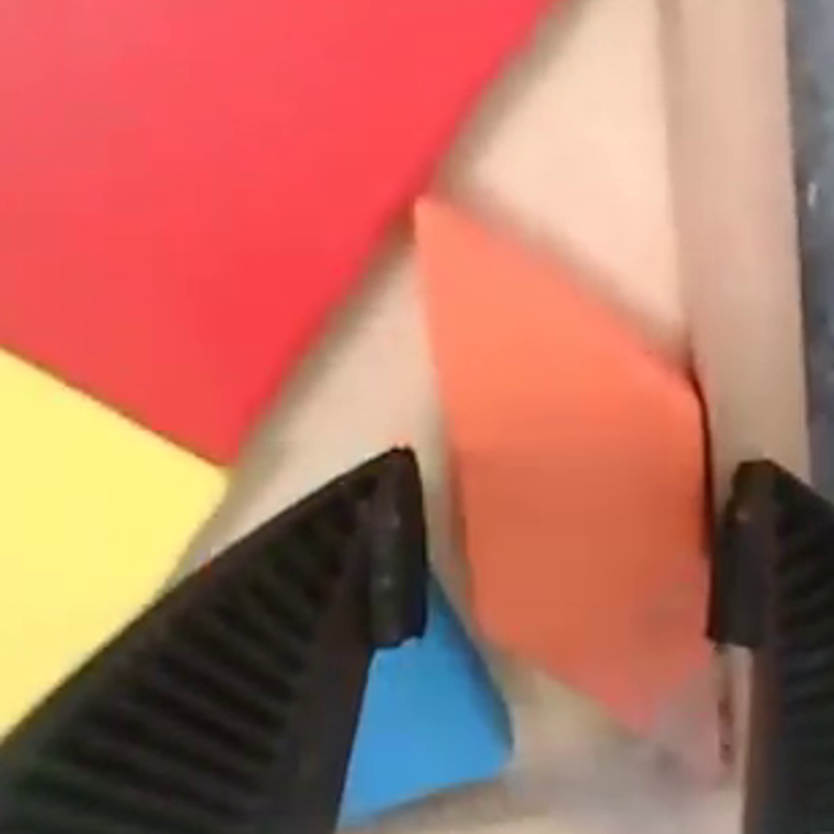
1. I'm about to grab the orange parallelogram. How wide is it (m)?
0.028 metres
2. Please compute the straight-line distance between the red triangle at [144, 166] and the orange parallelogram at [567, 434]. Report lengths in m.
0.052 metres
